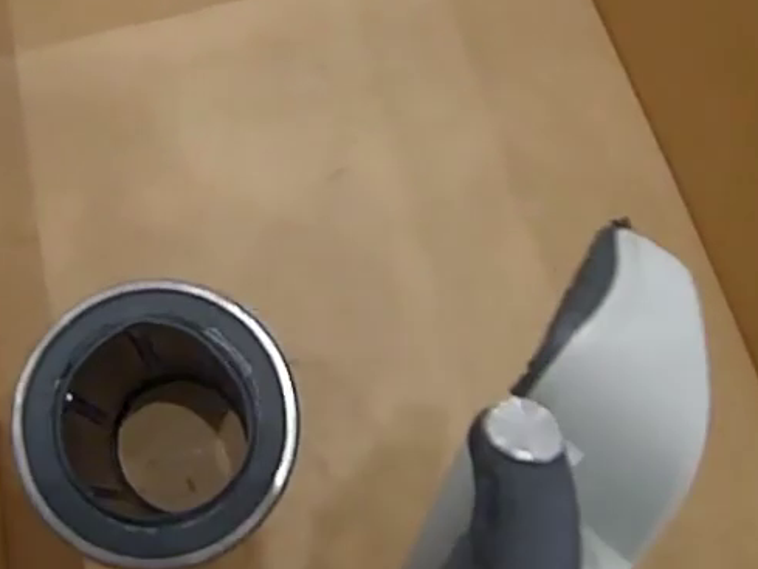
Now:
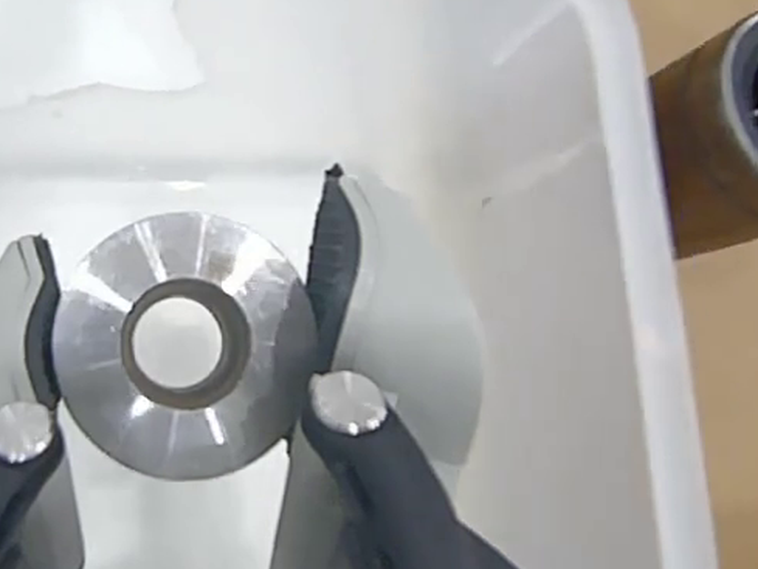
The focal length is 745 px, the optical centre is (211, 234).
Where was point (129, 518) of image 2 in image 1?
out of view
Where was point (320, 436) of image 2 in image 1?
on the gripper
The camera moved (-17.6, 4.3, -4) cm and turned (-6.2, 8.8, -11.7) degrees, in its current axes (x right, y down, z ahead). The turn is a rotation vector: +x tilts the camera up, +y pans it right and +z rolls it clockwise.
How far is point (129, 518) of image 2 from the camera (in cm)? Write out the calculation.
Match in image 1: out of view, so can't triangulate
Depth: about 19.5 cm
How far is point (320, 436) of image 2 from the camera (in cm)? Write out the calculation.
Match in image 1: it moves with the camera, so can't triangulate
Depth: about 8.8 cm
